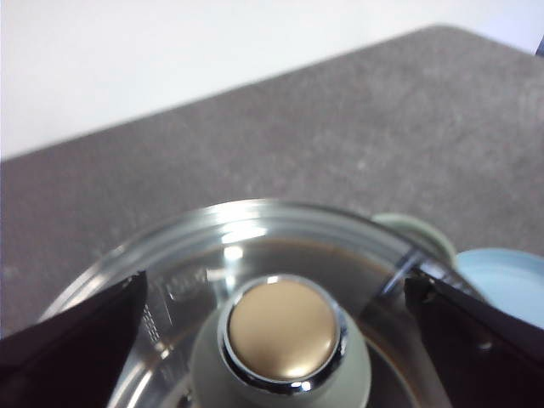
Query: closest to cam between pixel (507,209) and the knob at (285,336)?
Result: knob at (285,336)
